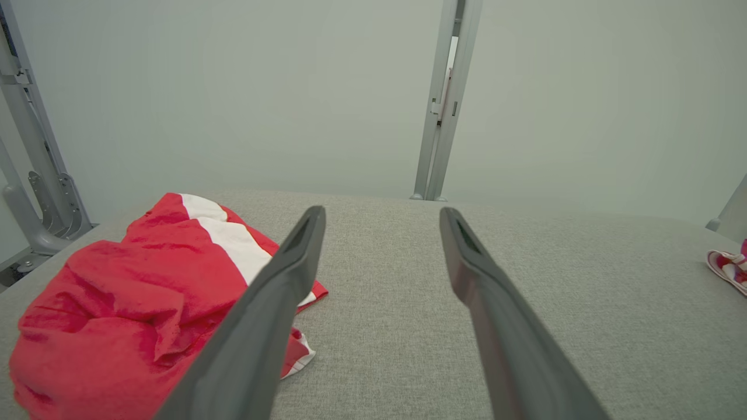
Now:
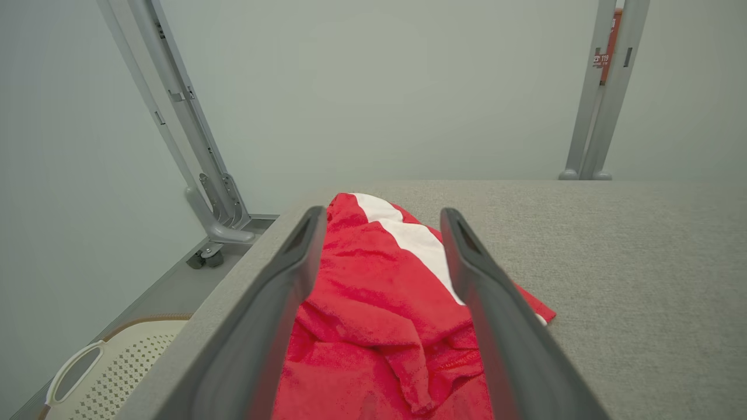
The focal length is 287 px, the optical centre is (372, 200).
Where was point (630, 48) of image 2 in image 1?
[456, 102]
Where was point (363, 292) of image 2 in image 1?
[153, 276]
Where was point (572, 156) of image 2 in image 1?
[418, 183]
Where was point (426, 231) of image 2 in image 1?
[244, 230]
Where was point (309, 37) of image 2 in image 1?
[179, 43]
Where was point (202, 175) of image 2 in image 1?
[32, 173]
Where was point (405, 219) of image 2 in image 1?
[229, 219]
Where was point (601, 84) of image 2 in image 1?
[438, 125]
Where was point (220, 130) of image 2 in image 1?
[63, 123]
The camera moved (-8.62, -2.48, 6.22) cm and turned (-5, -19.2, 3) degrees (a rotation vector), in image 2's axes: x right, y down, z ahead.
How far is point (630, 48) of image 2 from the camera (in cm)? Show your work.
Same point in image 1: (456, 102)
Lens distortion: too large to triangulate
Depth ~ 52.2 cm
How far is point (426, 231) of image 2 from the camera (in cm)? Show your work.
Same point in image 1: (244, 230)
Lens distortion: small
Corrected for the turn = (244, 230) rotated by (5, 19.2, -3) degrees = (349, 207)
Disparity in x = 349 - 426 = -77 px
Pixels from centre = 349 - 372 = -23 px
Depth = (focal length * move right - pixels from centre * move ahead) / disparity = (287 * (-8.62) - (-23) * 6.22) / (-77) = (-2473.94 - (-143.06)) / (-77) = -2330.88 / (-77) = 30.3 cm
